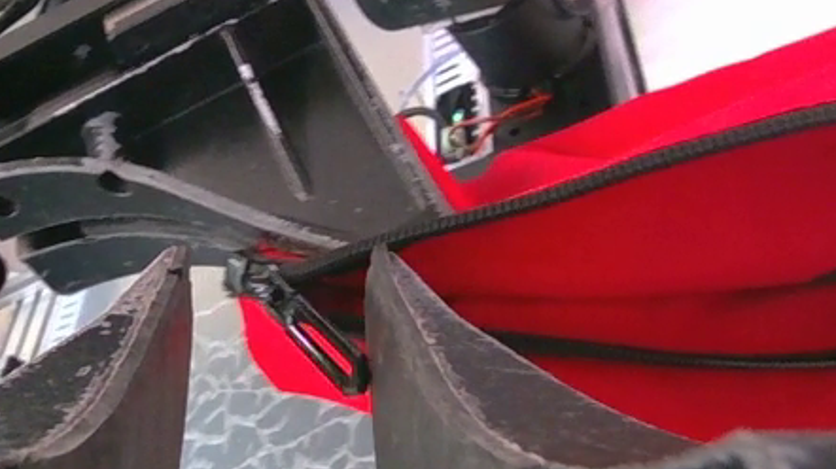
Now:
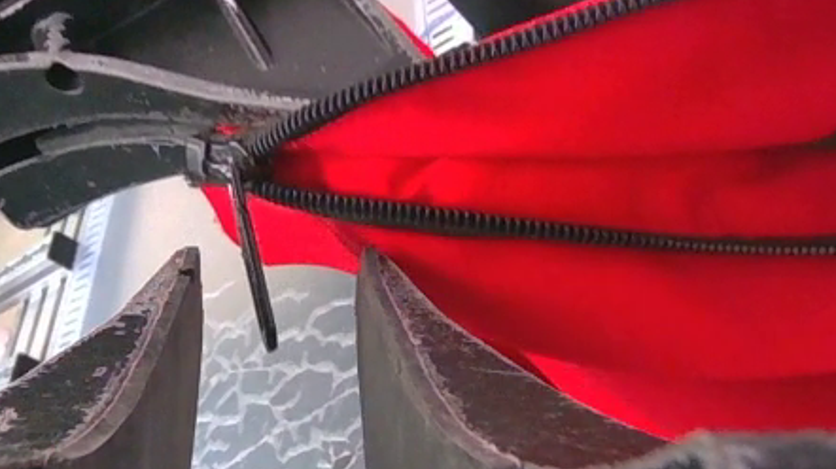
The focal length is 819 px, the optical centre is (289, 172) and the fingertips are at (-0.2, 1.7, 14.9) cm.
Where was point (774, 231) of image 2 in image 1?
[762, 349]
